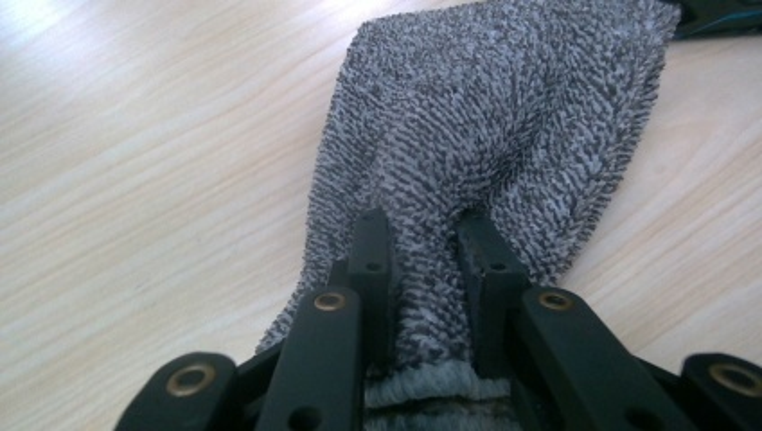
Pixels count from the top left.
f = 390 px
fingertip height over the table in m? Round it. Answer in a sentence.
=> The drop is 0.03 m.
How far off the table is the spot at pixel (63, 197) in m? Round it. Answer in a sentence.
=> It's 0.00 m up.
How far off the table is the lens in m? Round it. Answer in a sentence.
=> It's 0.14 m up.
